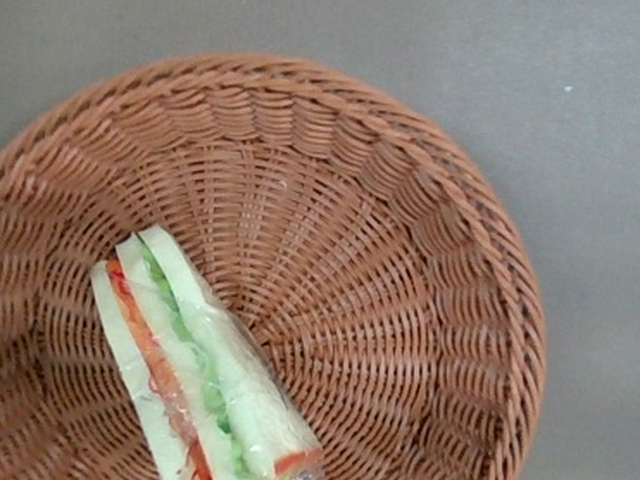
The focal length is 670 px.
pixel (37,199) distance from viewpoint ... 30.9 cm
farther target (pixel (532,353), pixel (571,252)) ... pixel (571,252)
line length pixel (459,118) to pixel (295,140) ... 8.6 cm
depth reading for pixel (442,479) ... 34.0 cm
